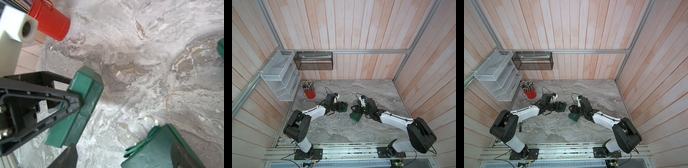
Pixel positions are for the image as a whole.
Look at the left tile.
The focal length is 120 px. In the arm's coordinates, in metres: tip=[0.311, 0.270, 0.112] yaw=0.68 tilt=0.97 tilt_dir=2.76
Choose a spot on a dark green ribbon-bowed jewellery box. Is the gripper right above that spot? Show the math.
Dark green ribbon-bowed jewellery box: pixel (146, 161)
Going straight down, the gripper lands at: (156, 142)
Offset right in the image: about -0.014 m
Offset up in the image: about -0.020 m
Image right, in the arm's axes = (cos(yaw), sin(yaw)) = (cos(0.68), sin(0.68)) = (0.778, 0.629)
Image up, in the arm's axes = (-sin(yaw), cos(yaw)) = (-0.629, 0.778)
Move = offset right * image right + offset up * image up = -0.014 * (0.778, 0.629) + (-0.020) * (-0.629, 0.778) = (0.002, -0.024) m
New position = tip + move = (0.311, 0.270) + (0.002, -0.024) = (0.313, 0.246) m
Length of the move = sqrt(0.002^2 + (-0.024)^2) = 0.024 m
Lined up (within 0.02 m)? 0.024 >= 0.02, so no
